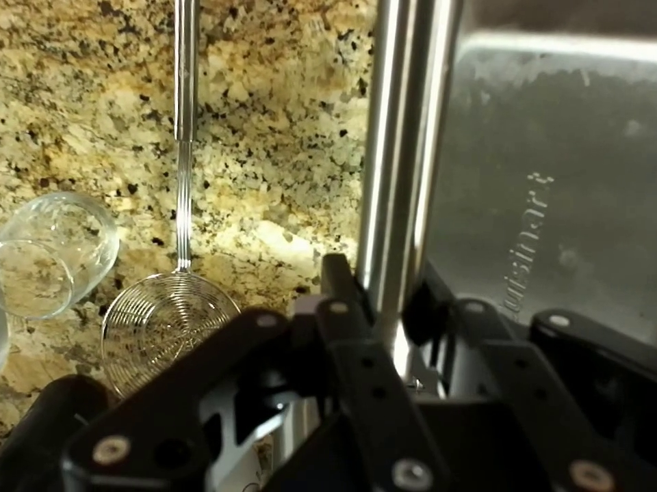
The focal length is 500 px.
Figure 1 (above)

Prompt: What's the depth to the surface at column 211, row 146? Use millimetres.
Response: 424 mm

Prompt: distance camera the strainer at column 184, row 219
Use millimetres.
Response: 446 mm

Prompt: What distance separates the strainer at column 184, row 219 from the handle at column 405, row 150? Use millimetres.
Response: 350 mm

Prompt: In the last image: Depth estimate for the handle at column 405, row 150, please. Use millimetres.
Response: 129 mm

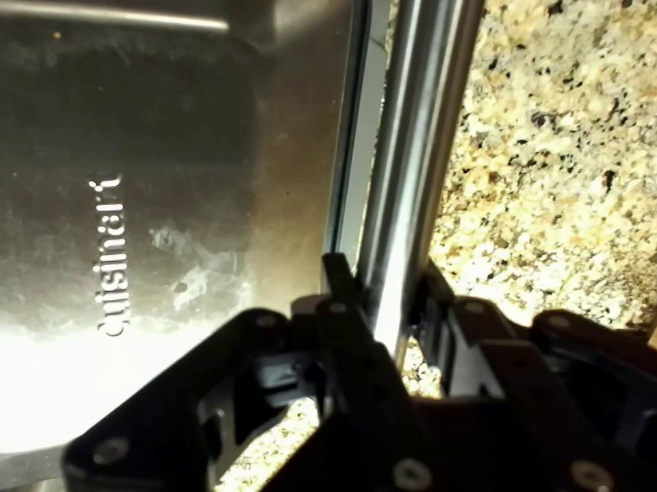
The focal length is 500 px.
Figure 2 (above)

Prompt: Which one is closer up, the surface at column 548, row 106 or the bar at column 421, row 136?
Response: The bar at column 421, row 136

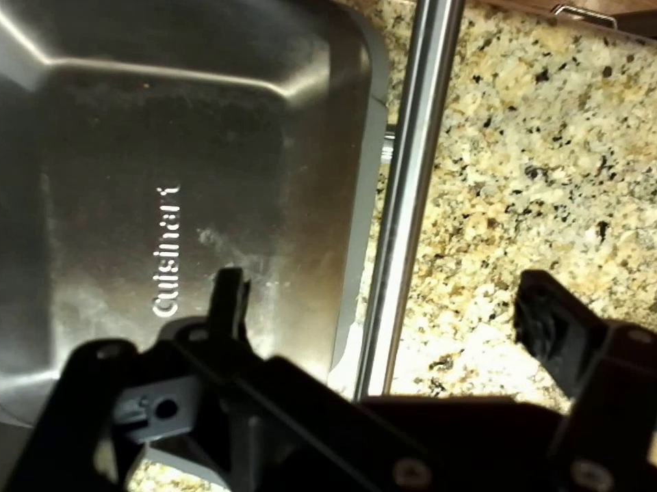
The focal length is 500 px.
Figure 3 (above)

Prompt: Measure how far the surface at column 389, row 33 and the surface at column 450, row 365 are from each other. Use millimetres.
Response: 323 mm

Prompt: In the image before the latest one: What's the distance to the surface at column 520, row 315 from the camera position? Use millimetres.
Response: 511 mm

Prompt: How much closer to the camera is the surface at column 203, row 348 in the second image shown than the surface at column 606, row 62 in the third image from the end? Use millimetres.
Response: 97 mm

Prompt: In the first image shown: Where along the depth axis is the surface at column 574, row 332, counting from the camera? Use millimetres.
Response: 121 mm

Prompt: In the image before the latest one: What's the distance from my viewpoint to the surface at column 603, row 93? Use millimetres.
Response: 426 mm

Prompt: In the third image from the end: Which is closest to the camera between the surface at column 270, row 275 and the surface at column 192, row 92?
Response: The surface at column 192, row 92

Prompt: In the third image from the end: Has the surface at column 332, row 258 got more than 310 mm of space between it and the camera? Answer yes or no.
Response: No

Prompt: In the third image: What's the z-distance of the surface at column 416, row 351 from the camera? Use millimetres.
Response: 511 mm

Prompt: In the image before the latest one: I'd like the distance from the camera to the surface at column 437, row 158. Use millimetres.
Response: 137 mm

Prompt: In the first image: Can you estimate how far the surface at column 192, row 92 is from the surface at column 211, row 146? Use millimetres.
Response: 50 mm

